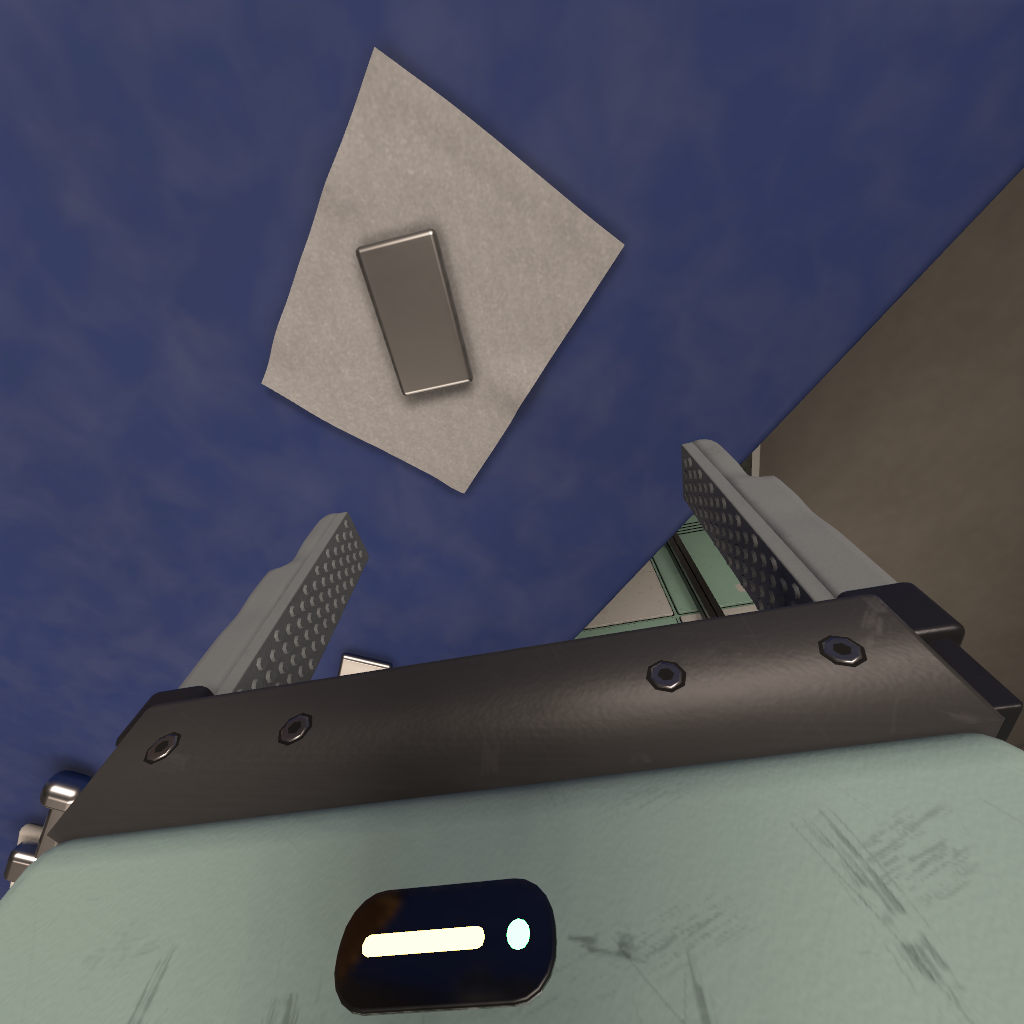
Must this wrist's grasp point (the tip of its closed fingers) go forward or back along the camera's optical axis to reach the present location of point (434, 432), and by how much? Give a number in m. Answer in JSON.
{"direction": "forward", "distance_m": 0.172}

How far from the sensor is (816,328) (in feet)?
0.961

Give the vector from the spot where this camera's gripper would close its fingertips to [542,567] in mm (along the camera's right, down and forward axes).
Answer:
(26, 50, 235)

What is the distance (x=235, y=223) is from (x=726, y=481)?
312mm

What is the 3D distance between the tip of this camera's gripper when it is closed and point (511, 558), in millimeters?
235

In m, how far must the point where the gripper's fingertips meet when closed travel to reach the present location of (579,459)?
0.196

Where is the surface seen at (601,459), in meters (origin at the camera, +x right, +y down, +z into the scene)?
(0.067, -0.039, 0.339)

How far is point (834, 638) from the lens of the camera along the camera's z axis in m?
0.056

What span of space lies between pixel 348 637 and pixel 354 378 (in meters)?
0.248

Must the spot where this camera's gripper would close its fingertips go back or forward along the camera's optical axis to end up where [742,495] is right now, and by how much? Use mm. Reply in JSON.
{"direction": "back", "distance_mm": 44}

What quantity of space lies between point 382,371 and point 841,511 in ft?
4.493

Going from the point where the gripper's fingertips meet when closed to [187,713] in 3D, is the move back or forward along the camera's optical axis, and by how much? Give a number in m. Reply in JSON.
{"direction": "back", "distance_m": 0.083}

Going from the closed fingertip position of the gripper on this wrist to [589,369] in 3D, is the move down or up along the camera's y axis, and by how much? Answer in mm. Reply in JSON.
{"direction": "up", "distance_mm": 94}

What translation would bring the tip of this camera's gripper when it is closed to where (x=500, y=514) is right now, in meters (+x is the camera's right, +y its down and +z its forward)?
(-0.010, 0.005, 0.210)

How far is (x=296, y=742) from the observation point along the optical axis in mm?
61

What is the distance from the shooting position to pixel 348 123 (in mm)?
241

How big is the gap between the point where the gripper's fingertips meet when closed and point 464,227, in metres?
0.200

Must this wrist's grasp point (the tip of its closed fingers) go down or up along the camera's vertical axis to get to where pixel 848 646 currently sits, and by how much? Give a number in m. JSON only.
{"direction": "down", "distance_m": 0.019}

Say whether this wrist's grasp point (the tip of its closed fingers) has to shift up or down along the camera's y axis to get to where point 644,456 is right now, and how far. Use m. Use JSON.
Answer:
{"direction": "up", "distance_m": 0.039}

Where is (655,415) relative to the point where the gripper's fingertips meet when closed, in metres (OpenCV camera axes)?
(0.101, -0.066, 0.169)
